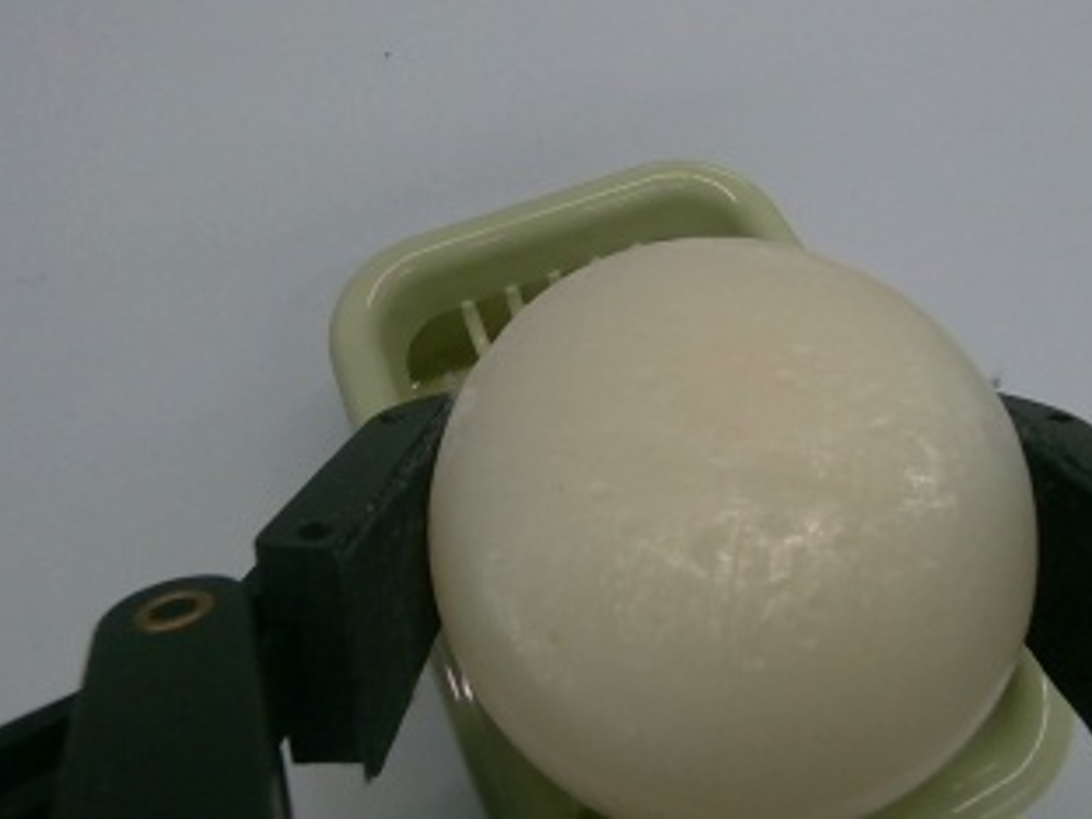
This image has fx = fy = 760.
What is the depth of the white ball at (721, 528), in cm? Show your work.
Actual size ≈ 6.0 cm
Opposite edges: (432, 528), (1034, 528)
Size in pixels = 1034 - 432 = 602 px
Depth = focal length * actual size / size in pixels = 760 * 6.0 / 602 = 7.6 cm
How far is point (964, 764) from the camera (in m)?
0.105
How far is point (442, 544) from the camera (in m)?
0.076
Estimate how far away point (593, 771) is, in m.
0.066
